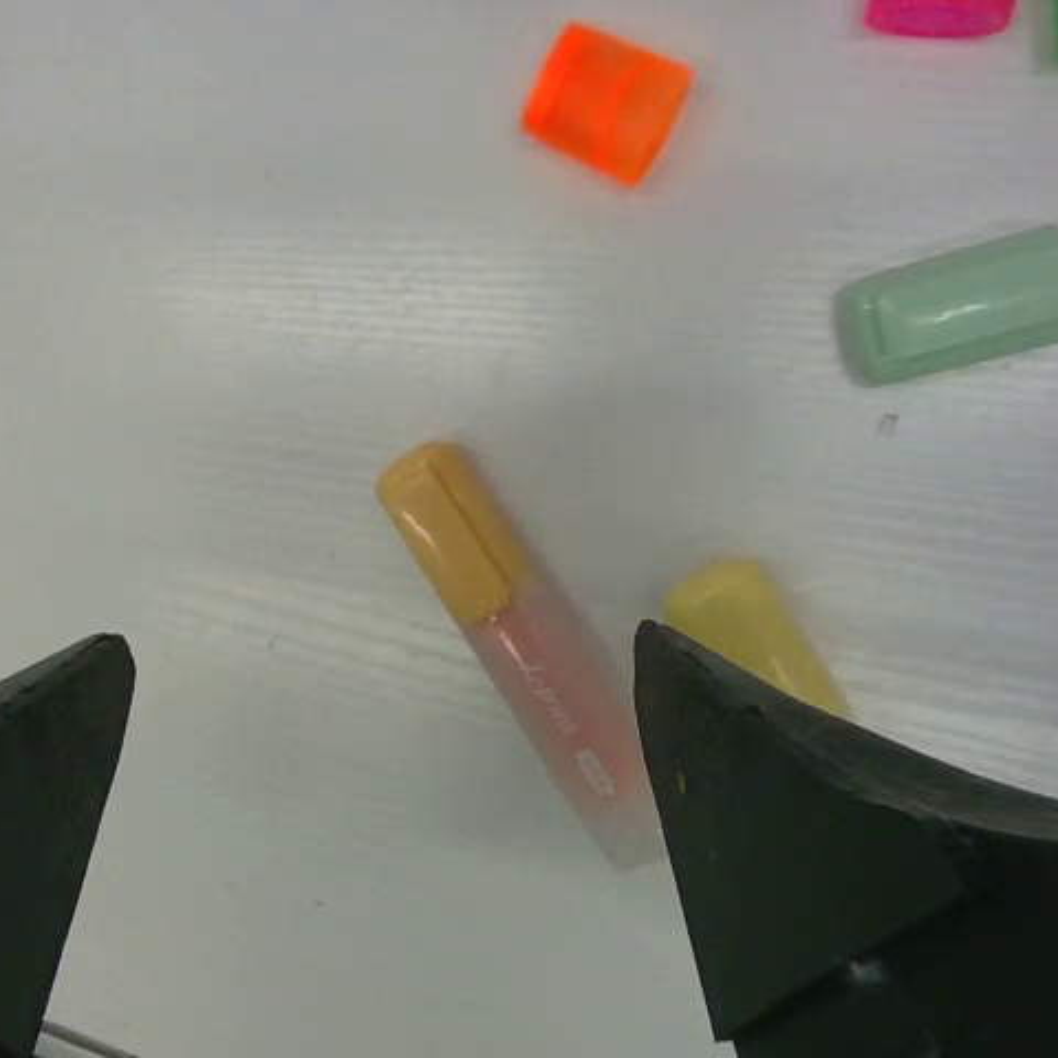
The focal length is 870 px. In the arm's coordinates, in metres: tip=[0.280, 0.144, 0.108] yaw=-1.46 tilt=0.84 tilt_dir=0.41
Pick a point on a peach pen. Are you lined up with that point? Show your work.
Peach pen: at (530, 640)
Spot straight below the gripper: (476, 592)
Error right in the picture ≈ 0.012 m
Error up in the picture ≈ -0.012 m
Picture right, in the arm's axes = (cos(yaw), sin(yaw)) = (cos(-1.46), sin(-1.46)) = (0.111, -0.994)
Picture up, in the arm's axes = (-sin(yaw), cos(yaw)) = (0.994, 0.111)
Move = error right × picture right + error up × picture up = 0.012 × (0.111, -0.994) + (-0.012) × (0.994, 0.111) = (-0.011, -0.013) m
Target = tip + move = (0.280, 0.144) + (-0.011, -0.013) = (0.269, 0.131) m
Distance to move = √((-0.011)² + (-0.013)²) = 0.017 m
Lined up (within 0.02 m)? 0.017 < 0.02, so yes
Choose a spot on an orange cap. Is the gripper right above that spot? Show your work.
Orange cap: at (609, 98)
Spot straight below the gripper: (476, 592)
Error right in the picture ≈ 0.031 m
Error up in the picture ≈ 0.111 m
Picture right, in the arm's axes = (cos(yaw), sin(yaw)) = (cos(-1.46), sin(-1.46)) = (0.111, -0.994)
Picture up, in the arm's axes = (-sin(yaw), cos(yaw)) = (0.994, 0.111)
Move = error right × picture right + error up × picture up = 0.031 × (0.111, -0.994) + 0.111 × (0.994, 0.111) = (0.114, -0.018) m
Target = tip + move = (0.280, 0.144) + (0.114, -0.018) = (0.394, 0.126) m
Distance to move = √(0.114² + (-0.018)²) = 0.115 m
Lined up (within 0.02 m)? 0.115 ≥ 0.02, so no
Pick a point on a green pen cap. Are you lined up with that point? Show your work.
Green pen cap: at (1010, 296)
Spot straight below the gripper: (476, 592)
Error right in the picture ≈ 0.110 m
Error up in the picture ≈ 0.062 m
Picture right, in the arm's axes = (cos(yaw), sin(yaw)) = (cos(-1.46), sin(-1.46)) = (0.111, -0.994)
Picture up, in the arm's axes = (-sin(yaw), cos(yaw)) = (0.994, 0.111)
Move = error right × picture right + error up × picture up = 0.110 × (0.111, -0.994) + 0.062 × (0.994, 0.111) = (0.074, -0.102) m
Target = tip + move = (0.280, 0.144) + (0.074, -0.102) = (0.354, 0.042) m
Distance to move = √(0.074² + (-0.102)²) = 0.126 m
Lined up (within 0.02 m)? 0.126 ≥ 0.02, so no
